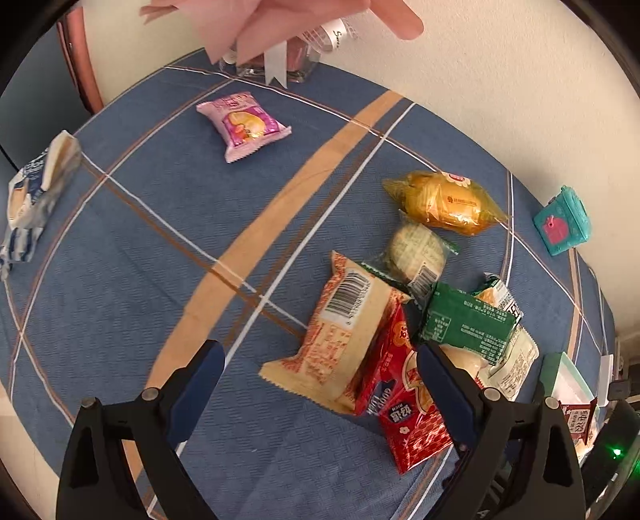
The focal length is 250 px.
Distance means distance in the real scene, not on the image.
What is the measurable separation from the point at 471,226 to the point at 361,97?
9.31 inches

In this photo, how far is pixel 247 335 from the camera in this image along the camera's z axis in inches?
6.21

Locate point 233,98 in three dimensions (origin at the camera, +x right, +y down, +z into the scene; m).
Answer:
(-0.088, -0.183, 0.194)

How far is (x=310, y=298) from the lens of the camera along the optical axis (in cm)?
17.4

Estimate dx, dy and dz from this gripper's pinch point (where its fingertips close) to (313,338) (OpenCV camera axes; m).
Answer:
(-0.003, 0.000, 0.002)

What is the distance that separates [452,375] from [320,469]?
126mm

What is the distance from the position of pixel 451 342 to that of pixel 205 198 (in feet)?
0.730

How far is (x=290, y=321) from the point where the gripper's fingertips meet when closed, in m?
0.041

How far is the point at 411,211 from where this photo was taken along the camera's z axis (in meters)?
0.190

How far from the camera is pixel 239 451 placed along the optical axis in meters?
0.130

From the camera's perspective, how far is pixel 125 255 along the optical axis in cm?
15.7

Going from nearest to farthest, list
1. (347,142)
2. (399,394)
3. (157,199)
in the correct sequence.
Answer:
(399,394) < (157,199) < (347,142)

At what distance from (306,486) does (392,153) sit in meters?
0.319

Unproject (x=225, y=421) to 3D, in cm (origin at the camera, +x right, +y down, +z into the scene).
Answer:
(-6.3, 9.9, 13.6)

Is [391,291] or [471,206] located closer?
[391,291]

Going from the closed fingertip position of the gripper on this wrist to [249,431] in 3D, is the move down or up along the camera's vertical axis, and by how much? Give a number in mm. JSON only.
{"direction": "down", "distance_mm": 70}

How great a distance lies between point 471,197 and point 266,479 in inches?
10.92

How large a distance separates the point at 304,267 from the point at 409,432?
135 mm

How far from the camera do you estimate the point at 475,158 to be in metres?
0.275

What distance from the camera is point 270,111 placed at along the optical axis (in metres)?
0.235

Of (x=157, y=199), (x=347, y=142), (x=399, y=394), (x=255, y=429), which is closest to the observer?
(x=399, y=394)

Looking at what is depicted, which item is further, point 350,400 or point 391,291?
point 391,291

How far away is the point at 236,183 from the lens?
195mm

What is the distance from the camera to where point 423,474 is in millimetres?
140

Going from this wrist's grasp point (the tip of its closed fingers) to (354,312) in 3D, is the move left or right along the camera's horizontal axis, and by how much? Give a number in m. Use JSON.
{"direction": "right", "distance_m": 0.020}

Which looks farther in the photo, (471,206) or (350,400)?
(471,206)

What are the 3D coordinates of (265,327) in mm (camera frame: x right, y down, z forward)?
(-36, 36, 162)
